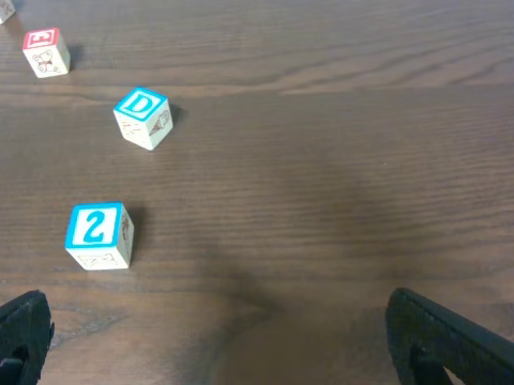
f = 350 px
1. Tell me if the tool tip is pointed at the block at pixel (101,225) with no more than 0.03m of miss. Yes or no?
No.
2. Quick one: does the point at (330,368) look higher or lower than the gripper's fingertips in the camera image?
In the camera image, the point at (330,368) appears lower than the gripper's fingertips.
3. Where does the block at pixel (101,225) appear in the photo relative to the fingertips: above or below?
In the photo, the block at pixel (101,225) is above the fingertips.
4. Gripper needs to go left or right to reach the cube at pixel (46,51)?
I'm going with left.
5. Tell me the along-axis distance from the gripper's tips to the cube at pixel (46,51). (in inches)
Something like 10.2in.
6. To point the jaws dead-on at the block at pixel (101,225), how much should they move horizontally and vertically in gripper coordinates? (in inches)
Shift 2.5in to the left and 1.1in down.
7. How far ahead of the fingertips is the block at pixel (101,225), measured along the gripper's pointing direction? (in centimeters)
Around 10.0cm to go.
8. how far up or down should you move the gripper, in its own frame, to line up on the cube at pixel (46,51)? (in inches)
It's 2.2in up in the gripper's frame.
